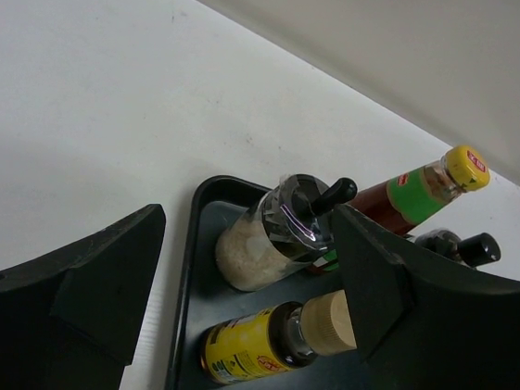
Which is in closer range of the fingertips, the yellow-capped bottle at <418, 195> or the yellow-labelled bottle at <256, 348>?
The yellow-labelled bottle.

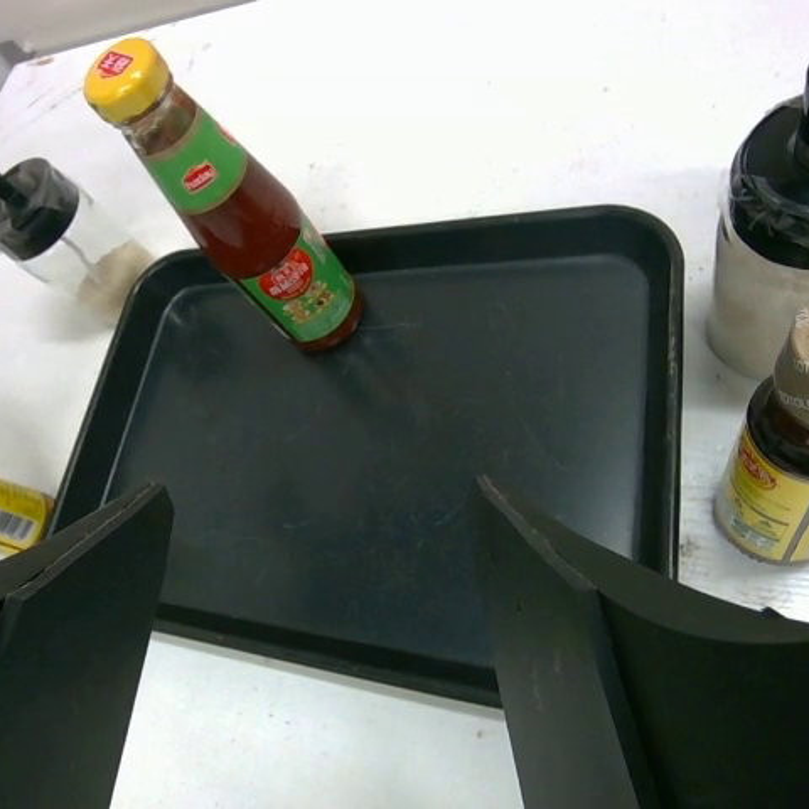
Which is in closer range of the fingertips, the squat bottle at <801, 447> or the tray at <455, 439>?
The squat bottle.

